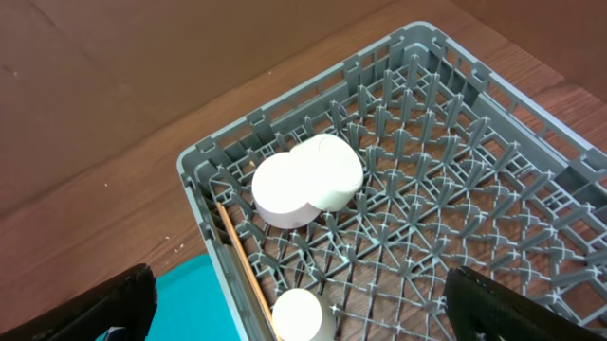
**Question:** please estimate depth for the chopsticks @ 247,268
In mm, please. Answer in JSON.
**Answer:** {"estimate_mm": 465}

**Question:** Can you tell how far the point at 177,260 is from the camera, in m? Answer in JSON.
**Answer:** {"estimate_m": 0.530}

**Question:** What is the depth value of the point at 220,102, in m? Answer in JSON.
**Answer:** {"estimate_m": 0.684}

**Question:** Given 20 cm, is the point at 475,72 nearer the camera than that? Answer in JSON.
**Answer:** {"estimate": false}

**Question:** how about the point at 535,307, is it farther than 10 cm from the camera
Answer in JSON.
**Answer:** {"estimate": false}

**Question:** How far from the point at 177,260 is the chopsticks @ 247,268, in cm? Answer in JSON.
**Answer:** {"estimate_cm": 14.7}

